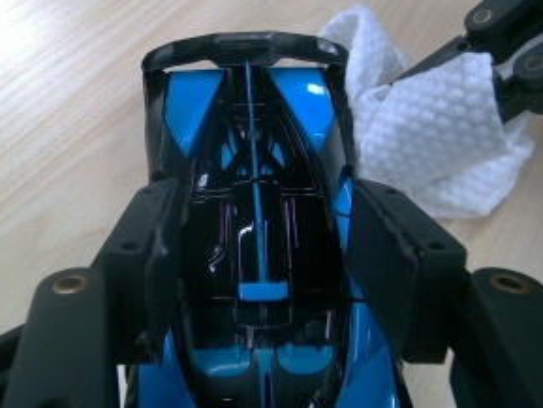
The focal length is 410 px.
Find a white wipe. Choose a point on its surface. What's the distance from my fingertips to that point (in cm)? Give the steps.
Where the fingertips would meet: pixel (262, 215), depth ~ 11.4 cm
White wipe: pixel (438, 149), depth ~ 9.8 cm
Forward = object depth - fingertip depth = 9.8 - 11.4 = -1.6 cm
Right of the fingertips ~ 4.1 cm
Down from the fingertips ~ -1.7 cm
Total distance = sqrt(forward**2 + right**2 + down**2) = sqrt((-1.6)**2 + 4.1**2 + (-1.7)**2) = 4.7 cm
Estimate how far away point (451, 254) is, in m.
0.061
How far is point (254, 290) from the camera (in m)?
0.094
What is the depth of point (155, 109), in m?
0.126
